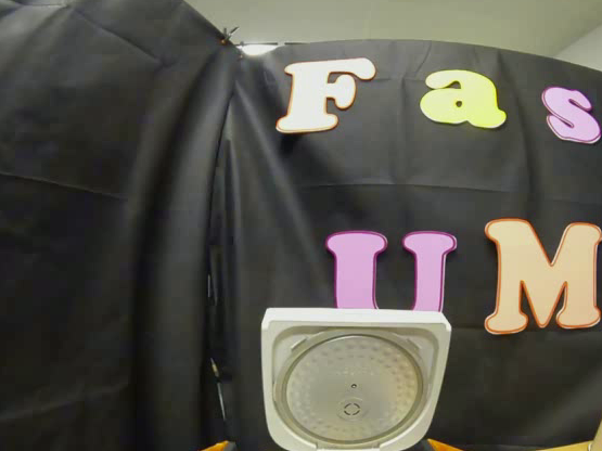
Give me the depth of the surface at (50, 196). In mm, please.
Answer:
425mm.
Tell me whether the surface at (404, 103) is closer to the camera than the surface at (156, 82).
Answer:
Nope.
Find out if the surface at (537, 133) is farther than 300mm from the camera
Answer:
Yep.
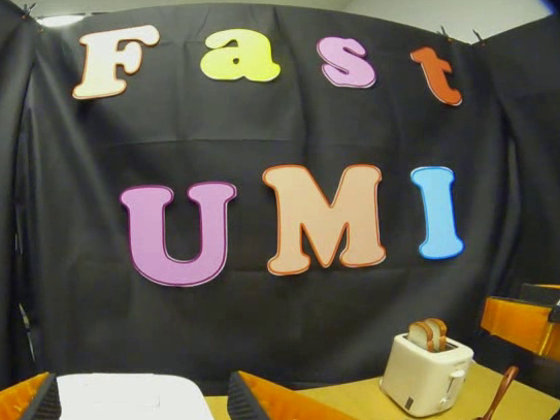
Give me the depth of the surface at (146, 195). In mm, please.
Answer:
767mm.
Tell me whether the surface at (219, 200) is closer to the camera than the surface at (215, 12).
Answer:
Yep.
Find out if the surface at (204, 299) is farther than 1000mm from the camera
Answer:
Nope.
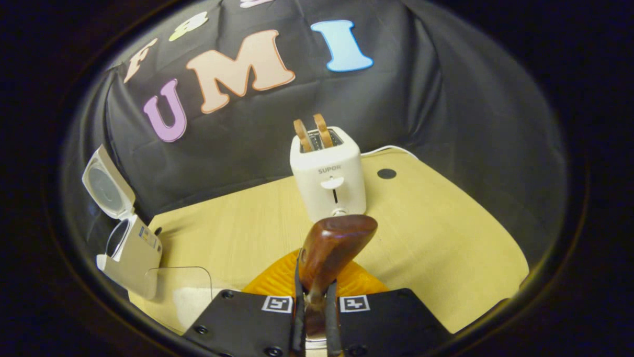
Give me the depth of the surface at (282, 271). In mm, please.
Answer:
96mm.
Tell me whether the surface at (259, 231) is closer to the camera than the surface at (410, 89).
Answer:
Yep.
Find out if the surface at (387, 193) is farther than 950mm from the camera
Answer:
Nope.
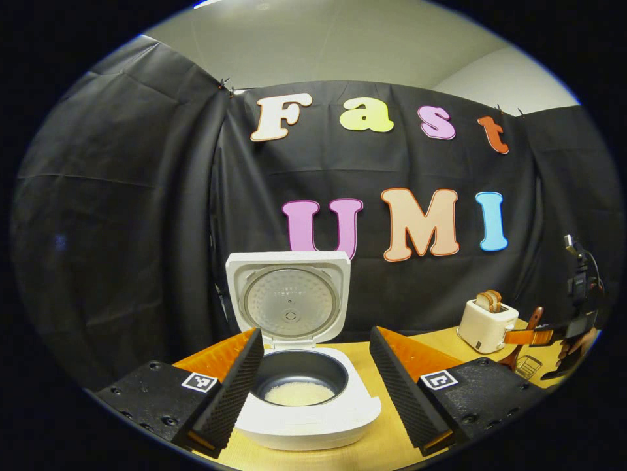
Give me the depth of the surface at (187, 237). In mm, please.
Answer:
636mm.
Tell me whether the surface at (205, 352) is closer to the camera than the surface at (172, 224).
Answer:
Yep.
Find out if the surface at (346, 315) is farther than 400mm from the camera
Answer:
Yep.
